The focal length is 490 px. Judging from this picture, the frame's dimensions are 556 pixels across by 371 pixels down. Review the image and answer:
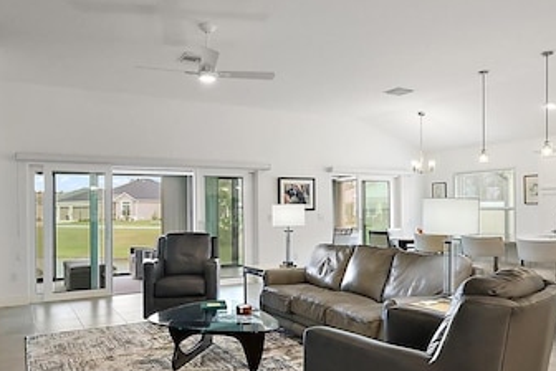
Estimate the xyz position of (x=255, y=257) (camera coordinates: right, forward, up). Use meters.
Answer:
(-0.38, 8.25, -1.23)

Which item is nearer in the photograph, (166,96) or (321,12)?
(321,12)

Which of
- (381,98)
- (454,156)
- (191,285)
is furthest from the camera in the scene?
(454,156)

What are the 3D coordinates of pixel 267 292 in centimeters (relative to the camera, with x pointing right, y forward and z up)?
(-11, 485, -107)

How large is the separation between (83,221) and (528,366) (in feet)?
20.6

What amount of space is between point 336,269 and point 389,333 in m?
2.21

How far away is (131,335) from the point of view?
15.4 feet

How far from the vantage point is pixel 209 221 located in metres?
8.02

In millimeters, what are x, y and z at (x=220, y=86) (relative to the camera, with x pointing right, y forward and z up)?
(-815, 7056, 1380)

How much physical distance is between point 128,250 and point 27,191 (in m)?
3.83

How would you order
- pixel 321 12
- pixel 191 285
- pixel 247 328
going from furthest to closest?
pixel 191 285 > pixel 321 12 > pixel 247 328

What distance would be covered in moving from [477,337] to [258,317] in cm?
227

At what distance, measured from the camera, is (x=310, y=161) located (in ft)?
29.1

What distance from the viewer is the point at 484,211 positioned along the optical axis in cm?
931

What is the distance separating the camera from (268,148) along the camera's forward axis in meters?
8.44

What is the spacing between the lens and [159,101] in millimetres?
7515

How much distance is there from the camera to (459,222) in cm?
433

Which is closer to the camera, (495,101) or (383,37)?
(383,37)

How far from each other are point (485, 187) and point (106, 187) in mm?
6804

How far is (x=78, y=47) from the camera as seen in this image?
5.25 metres

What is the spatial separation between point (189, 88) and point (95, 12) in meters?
2.71

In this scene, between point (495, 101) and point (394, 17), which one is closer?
point (394, 17)

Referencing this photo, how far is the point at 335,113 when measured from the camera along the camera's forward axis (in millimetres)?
8782
